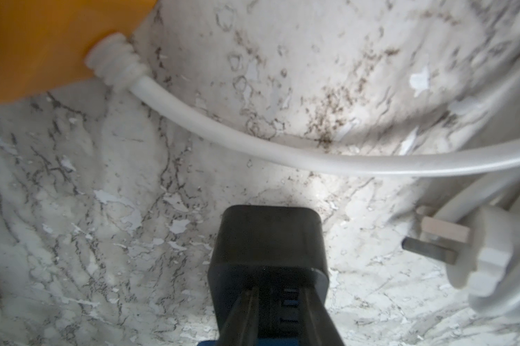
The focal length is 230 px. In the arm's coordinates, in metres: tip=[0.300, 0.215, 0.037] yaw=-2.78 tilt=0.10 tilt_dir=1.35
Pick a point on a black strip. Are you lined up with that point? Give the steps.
Black strip: pixel (269, 239)
Spot straight below the gripper: (272, 304)
Offset right in the image ≈ -0.003 m
Offset up in the image ≈ 0.021 m
Image right, in the arm's axes = (cos(yaw), sin(yaw)) = (cos(-2.78), sin(-2.78)) = (-0.935, -0.354)
Image up, in the arm's axes = (-sin(yaw), cos(yaw)) = (0.354, -0.935)
Move = offset right * image right + offset up * image up = -0.003 * (-0.935, -0.354) + 0.021 * (0.354, -0.935) = (0.010, -0.019) m
Target = tip + move = (0.300, 0.215) + (0.010, -0.019) = (0.310, 0.196) m
Distance to move = sqrt(0.010^2 + (-0.019)^2) = 0.021 m
Lined up (within 0.02 m)? 0.021 >= 0.02, so no
